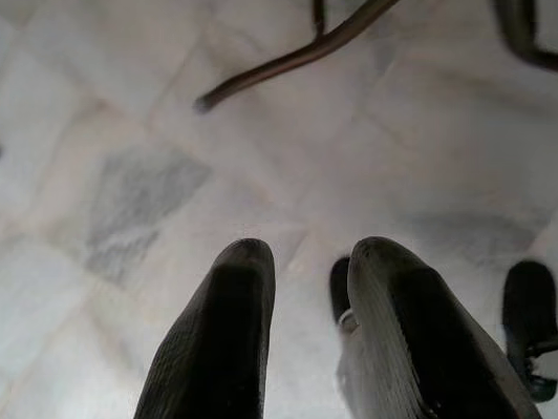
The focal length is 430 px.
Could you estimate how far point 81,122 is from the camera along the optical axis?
743 millimetres

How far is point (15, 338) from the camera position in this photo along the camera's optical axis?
70.9cm

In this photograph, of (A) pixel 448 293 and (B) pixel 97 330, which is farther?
(B) pixel 97 330

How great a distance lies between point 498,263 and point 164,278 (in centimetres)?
51.6

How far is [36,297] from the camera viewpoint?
2.324ft

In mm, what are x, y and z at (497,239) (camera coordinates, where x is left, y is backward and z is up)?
(-326, -628, -46)

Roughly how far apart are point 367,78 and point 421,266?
637 mm

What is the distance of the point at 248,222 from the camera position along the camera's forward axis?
26.50 inches

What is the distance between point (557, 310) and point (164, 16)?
0.800 m

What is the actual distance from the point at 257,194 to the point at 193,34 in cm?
30.6

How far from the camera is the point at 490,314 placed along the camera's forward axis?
620 mm

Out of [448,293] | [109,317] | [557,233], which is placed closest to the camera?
[448,293]

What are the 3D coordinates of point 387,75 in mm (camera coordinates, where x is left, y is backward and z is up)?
(-168, -664, 208)

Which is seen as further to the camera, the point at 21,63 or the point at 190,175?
the point at 21,63

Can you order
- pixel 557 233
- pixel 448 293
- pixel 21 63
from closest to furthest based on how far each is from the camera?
1. pixel 448 293
2. pixel 557 233
3. pixel 21 63

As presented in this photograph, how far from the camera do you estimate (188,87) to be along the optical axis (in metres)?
0.711

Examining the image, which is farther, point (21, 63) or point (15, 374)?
point (21, 63)

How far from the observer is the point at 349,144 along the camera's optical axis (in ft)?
2.175

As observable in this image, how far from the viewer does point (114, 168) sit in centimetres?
70.9

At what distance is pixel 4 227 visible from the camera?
0.728 meters

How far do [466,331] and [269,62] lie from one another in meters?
0.672

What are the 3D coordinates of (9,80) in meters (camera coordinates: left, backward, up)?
(0.517, -0.823, 0.248)

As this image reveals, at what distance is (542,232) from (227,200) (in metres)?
0.478
